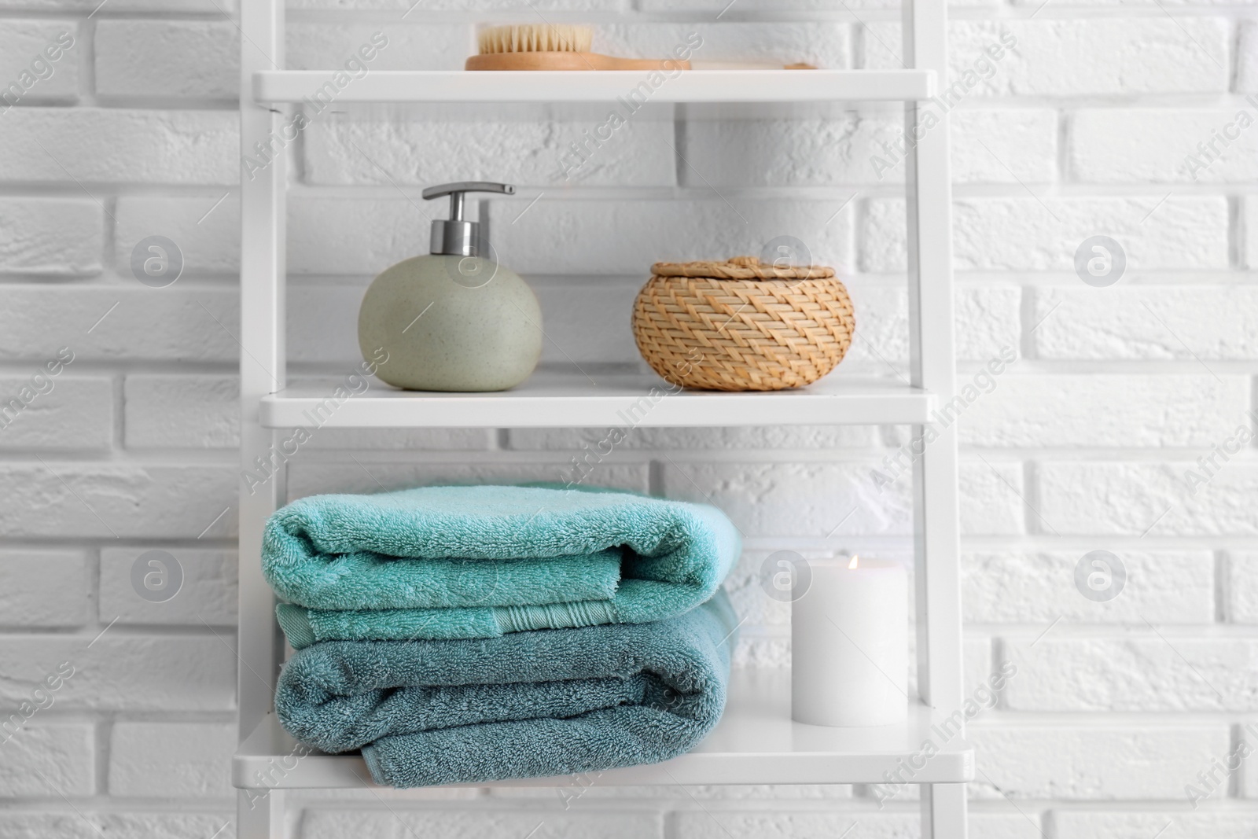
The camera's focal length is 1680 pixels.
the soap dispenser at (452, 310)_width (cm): 12.8
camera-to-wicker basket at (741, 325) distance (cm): 118.4
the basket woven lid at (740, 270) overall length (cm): 13.0
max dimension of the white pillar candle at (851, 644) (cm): 12.1
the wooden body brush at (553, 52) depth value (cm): 120.5
